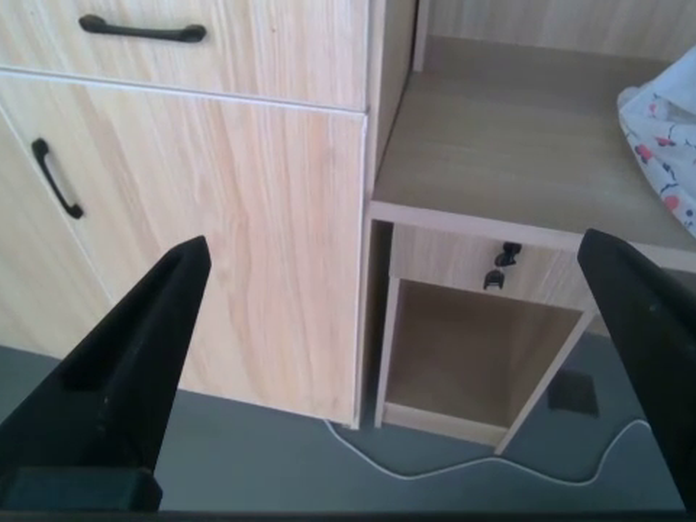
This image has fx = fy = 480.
How much farther away does point column 380, row 340 sit than point column 345, row 244, in centimetres?
Answer:
32.5
How much farther away does point column 605, row 354 sit than point column 200, row 500, in centimetres?
Answer:
20.8
How much farther away does point column 531, row 316 sit than point column 350, row 318, in centimetres?
Answer:
20.5
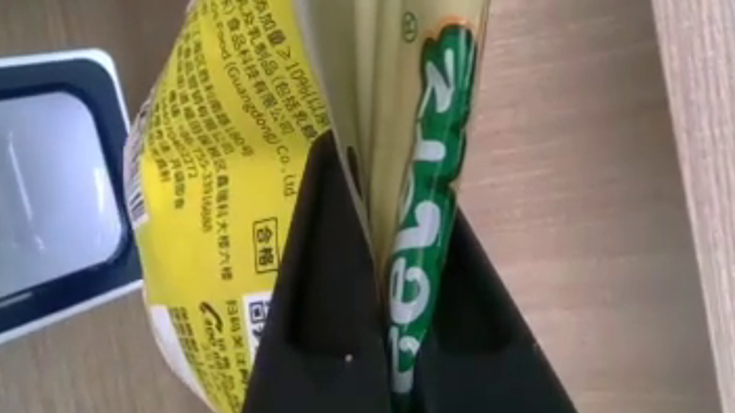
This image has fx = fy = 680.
How much farther away does point column 203, row 293 sit than point column 452, row 380, in centimetres?
Answer:
5.4
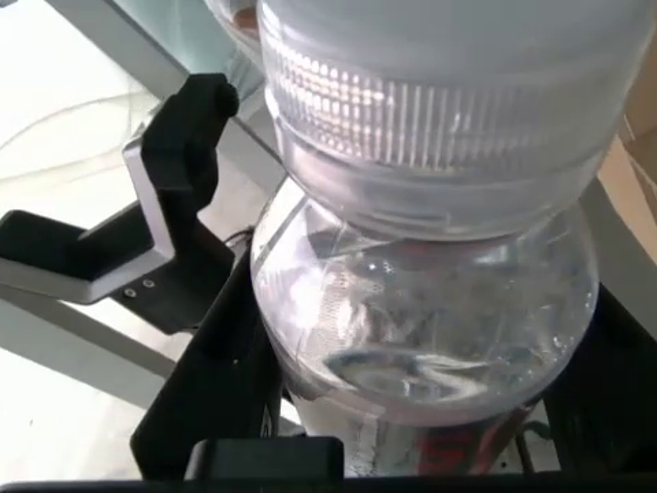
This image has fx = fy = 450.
How much farther away does point column 153, row 310 sit than point column 175, row 112, in centimetres?
Answer:
7.2
